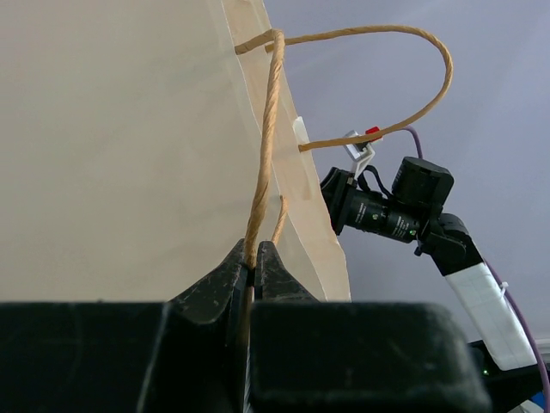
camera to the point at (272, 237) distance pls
~7.6 inches.
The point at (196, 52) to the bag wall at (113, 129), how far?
~2.6 inches.
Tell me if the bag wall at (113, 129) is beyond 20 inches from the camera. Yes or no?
No.
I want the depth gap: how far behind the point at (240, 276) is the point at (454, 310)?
~29.8 inches.
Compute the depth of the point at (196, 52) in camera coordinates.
~6.4 inches.
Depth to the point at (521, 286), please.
~30.7 inches.
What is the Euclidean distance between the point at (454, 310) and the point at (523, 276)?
~6.9 inches.
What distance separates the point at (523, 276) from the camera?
~30.3 inches.
